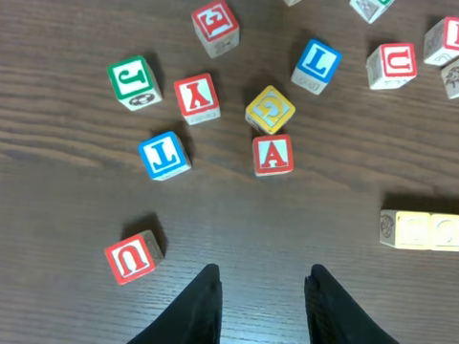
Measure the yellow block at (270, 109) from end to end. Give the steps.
Physical size ~ 3.2 cm
Edges: (257, 124), (284, 96)
Size in the image = sqrt((284 - 257)**2 + (124 - 96)**2) = 39 px
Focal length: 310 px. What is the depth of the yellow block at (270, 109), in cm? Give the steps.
Depth = focal length * physical size / size in the image = 310 * 3.2 / 39 = 25.4 cm
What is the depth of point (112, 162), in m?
0.270
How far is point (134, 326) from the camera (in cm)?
26.1
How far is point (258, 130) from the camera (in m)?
0.275
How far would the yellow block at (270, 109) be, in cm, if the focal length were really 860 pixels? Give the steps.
Depth = focal length * physical size / size in the image = 860 * 3.2 / 39 = 70.6 cm
